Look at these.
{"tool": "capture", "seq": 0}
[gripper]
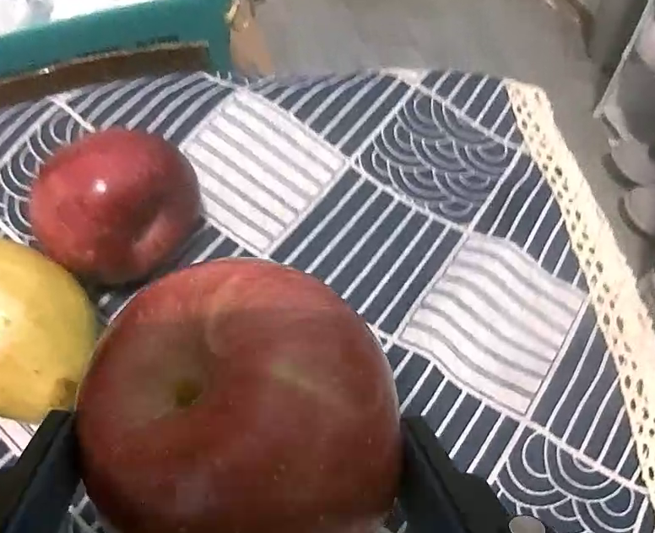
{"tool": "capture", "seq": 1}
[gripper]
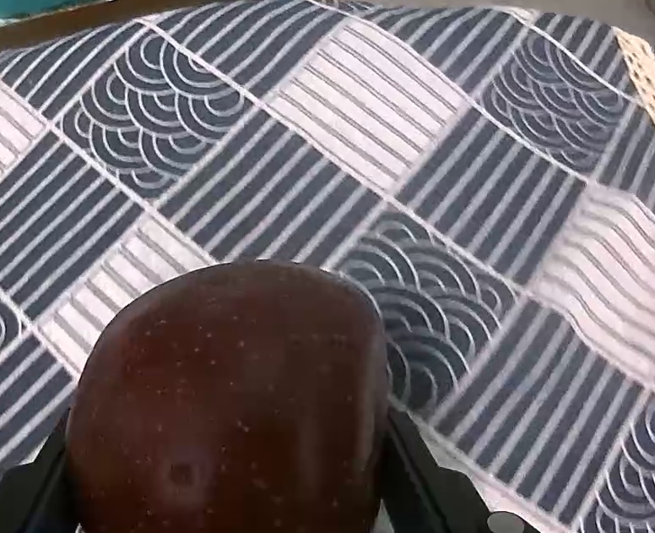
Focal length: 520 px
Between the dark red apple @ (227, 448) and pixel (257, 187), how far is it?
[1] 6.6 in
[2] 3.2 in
[1] 6.6 in
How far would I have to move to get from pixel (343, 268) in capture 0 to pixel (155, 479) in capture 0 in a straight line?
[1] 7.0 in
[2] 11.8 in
[1] 7.0 in
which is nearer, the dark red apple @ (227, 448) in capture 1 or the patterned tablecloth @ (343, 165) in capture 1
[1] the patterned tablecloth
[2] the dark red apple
[2] the dark red apple
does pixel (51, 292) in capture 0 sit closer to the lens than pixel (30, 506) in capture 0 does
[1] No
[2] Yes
[1] No
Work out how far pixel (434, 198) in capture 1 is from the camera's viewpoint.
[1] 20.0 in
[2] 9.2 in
[2] 9.2 in
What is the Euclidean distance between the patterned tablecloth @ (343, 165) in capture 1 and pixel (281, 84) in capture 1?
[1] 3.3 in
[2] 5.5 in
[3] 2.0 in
[3] 2.0 in
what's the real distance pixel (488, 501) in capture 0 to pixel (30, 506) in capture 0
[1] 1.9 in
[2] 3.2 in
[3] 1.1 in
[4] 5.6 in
[2] 3.2 in
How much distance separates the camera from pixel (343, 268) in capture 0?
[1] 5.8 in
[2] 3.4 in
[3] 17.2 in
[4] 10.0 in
[4] 10.0 in
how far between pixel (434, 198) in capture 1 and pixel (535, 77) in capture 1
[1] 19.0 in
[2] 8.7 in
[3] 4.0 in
[3] 4.0 in
